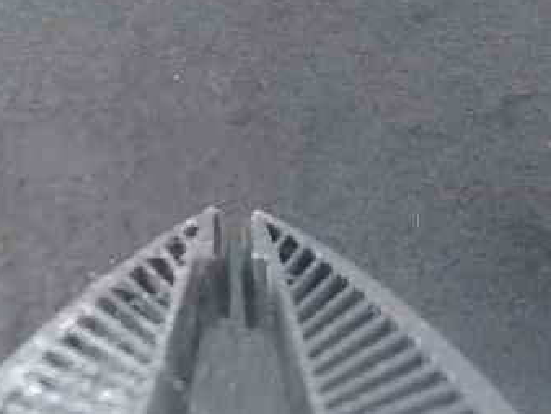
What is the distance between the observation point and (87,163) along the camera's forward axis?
0.243m

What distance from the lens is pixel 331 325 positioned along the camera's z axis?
4.36 inches

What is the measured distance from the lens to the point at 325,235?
220 mm

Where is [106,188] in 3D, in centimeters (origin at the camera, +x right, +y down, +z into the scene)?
(-5.4, -0.6, 23.8)

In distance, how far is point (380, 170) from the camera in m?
0.226

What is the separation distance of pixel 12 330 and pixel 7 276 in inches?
0.67

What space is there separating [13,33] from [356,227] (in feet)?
0.481

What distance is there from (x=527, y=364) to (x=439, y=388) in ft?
0.364

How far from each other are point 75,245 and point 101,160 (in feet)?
0.095

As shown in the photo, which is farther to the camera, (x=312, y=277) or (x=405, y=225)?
(x=405, y=225)

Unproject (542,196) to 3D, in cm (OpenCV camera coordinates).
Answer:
(7.7, -0.3, 21.4)

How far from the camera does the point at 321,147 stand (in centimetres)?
23.2

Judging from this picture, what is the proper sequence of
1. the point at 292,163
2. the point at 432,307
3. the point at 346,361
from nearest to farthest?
1. the point at 346,361
2. the point at 432,307
3. the point at 292,163

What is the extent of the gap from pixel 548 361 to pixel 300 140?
95mm

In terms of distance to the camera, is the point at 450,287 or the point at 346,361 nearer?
the point at 346,361

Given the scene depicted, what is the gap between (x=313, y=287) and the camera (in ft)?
0.405

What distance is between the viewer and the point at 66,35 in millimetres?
265

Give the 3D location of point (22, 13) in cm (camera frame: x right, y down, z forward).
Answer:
(-9.4, -7.2, 27.2)

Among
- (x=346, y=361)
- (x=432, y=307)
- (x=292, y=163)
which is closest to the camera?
(x=346, y=361)

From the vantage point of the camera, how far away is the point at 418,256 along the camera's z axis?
0.700 ft

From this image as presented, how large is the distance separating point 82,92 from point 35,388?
0.172 m

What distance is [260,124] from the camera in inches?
9.37

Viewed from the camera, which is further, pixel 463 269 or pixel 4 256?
pixel 4 256
